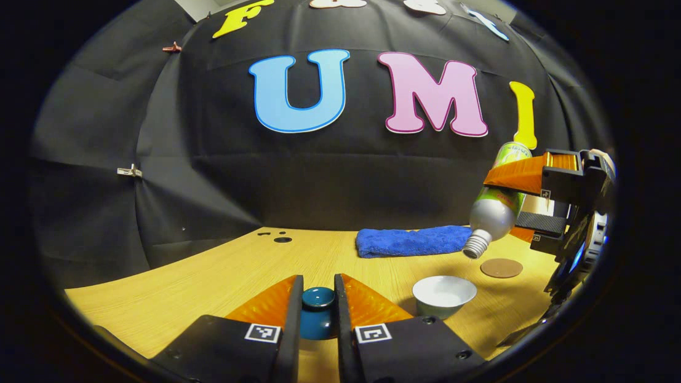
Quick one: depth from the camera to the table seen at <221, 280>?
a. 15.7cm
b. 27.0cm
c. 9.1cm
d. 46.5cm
b
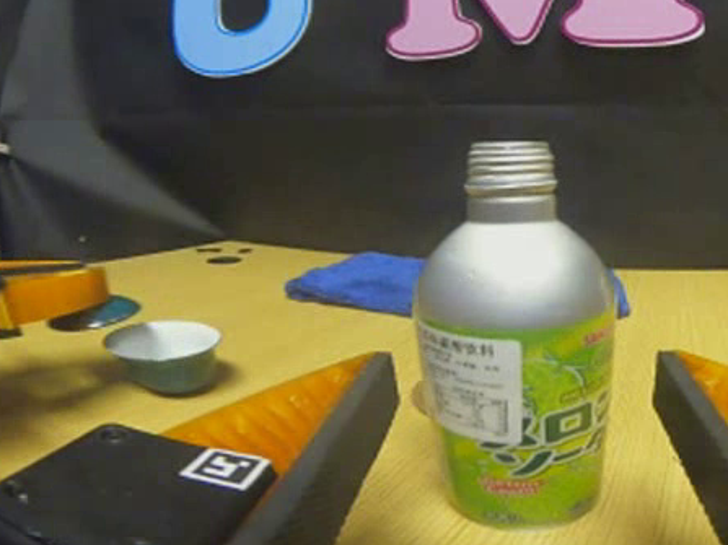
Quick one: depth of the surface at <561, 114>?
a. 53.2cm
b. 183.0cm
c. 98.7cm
a
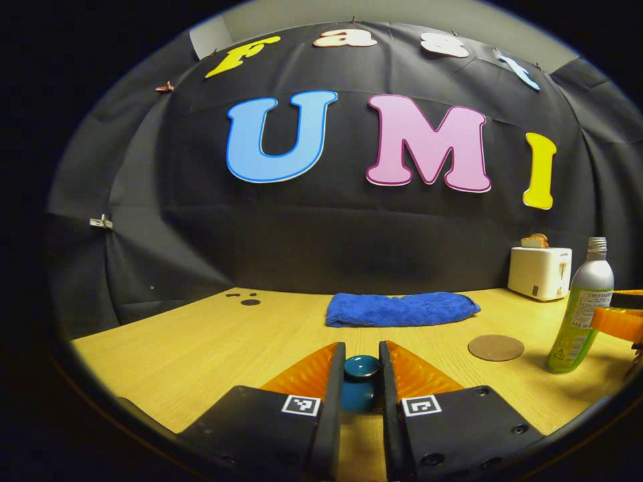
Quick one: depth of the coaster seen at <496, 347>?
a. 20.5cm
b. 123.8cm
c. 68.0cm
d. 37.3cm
a
